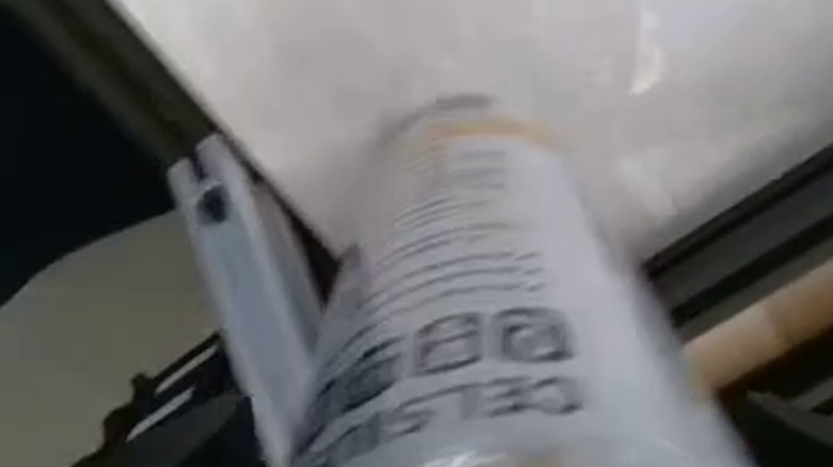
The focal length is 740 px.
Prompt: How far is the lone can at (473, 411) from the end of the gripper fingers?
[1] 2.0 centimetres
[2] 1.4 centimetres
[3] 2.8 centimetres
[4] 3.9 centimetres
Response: 4

